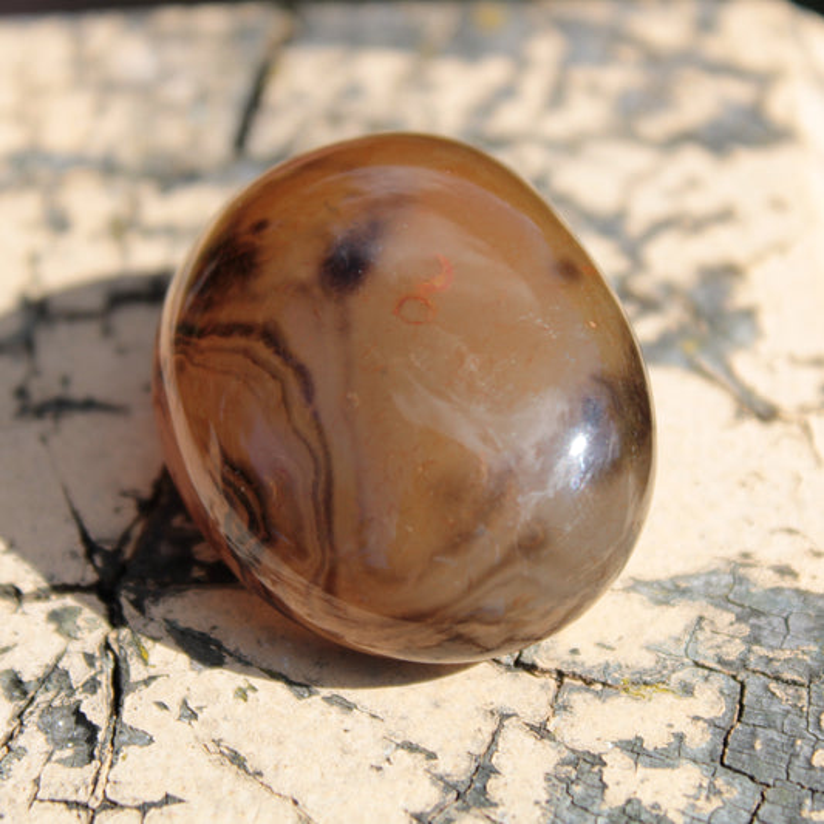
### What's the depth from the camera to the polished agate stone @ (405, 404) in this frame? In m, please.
0.13 metres.

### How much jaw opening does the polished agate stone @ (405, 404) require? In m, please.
0.04 metres.

